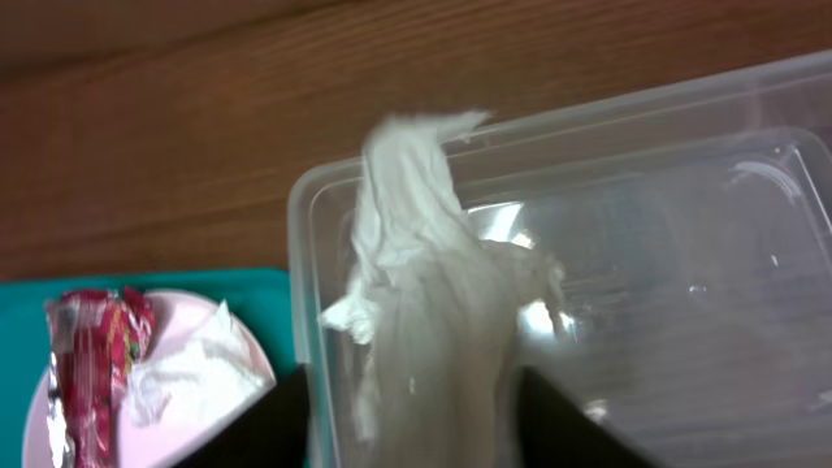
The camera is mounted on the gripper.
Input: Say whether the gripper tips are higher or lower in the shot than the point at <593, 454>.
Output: Higher.
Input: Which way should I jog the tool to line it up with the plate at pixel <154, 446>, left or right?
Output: Left.
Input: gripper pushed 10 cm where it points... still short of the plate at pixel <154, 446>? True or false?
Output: True.
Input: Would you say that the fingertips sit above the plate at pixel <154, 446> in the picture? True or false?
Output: True.
